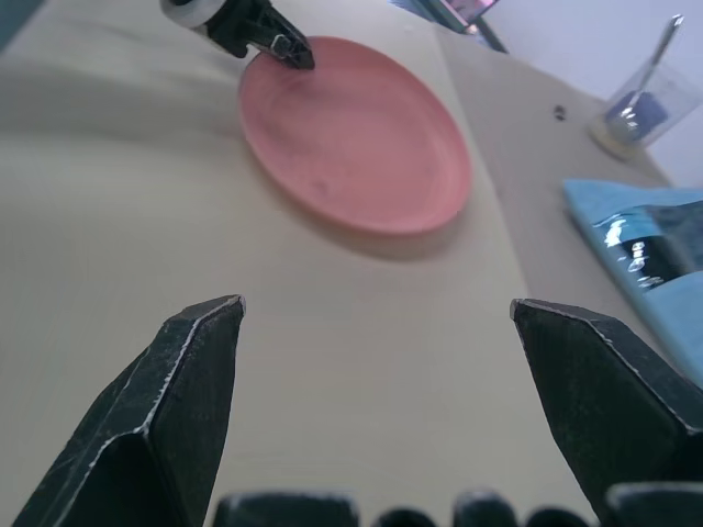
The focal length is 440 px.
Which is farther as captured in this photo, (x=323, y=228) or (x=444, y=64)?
(x=444, y=64)

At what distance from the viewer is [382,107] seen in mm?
414

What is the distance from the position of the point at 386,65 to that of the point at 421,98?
4.7cm

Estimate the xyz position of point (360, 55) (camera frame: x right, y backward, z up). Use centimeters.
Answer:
(1.4, -41.1, 19.9)

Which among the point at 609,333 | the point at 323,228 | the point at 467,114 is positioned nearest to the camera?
the point at 609,333

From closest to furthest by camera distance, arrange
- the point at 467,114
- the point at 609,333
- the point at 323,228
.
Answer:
the point at 609,333 < the point at 323,228 < the point at 467,114

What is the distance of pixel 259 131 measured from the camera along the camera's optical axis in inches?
12.10

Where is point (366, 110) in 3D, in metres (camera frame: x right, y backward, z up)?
(0.019, -0.400, 0.142)

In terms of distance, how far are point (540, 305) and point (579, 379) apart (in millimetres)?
19

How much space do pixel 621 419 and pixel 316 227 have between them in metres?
0.24

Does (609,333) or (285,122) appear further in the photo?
(285,122)

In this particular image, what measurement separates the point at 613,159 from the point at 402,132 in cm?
40.8

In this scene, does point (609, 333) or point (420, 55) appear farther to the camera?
point (420, 55)

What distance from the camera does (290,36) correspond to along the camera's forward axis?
32.5cm

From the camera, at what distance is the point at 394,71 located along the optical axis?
42.6cm

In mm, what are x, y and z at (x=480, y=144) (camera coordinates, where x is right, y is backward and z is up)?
(150, -479, 132)

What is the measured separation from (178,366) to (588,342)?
6.8 cm

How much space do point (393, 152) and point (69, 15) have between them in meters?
0.26

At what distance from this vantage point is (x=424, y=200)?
354 millimetres

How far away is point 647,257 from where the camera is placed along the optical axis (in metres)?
0.39

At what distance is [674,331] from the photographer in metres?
0.36

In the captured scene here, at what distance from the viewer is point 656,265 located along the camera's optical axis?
1.289 feet

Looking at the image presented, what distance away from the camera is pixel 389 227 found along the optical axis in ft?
1.01
